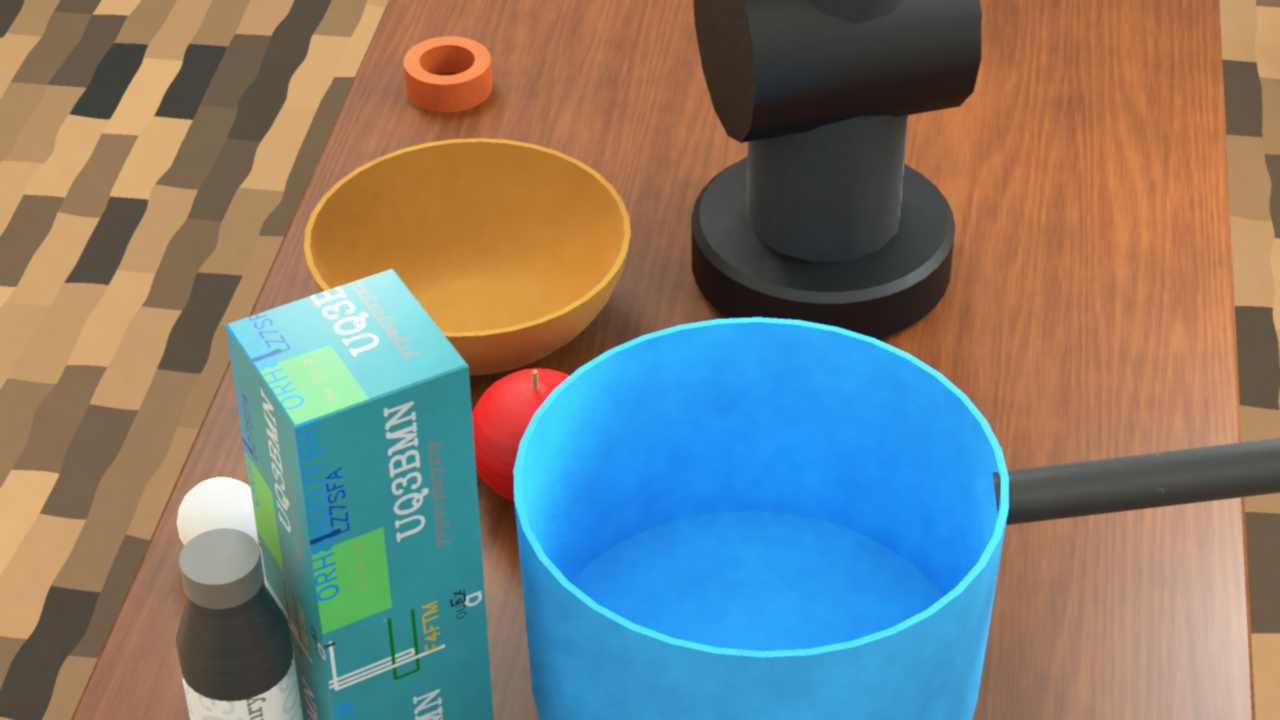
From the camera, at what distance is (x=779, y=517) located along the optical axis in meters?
1.11

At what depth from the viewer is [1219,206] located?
4.267 ft

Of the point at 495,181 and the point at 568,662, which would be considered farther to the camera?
the point at 495,181

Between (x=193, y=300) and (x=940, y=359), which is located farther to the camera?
(x=193, y=300)

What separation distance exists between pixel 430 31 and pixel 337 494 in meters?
0.62

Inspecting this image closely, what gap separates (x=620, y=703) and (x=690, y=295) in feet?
1.14

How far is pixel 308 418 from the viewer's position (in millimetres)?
846

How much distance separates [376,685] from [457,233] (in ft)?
1.22

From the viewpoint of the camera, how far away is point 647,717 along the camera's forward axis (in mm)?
939

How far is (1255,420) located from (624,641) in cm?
168.8

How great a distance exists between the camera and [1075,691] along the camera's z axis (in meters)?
1.04

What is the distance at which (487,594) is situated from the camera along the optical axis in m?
1.08

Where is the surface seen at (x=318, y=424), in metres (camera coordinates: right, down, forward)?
(-0.113, 0.023, 0.848)

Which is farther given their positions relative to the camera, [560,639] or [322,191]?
[322,191]

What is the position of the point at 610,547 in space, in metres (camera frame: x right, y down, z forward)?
(-0.013, 0.086, 1.098)

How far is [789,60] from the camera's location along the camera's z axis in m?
1.11

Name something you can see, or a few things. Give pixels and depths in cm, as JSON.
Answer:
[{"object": "bottle", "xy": [233, 634], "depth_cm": 90.9}]

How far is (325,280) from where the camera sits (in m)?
1.20
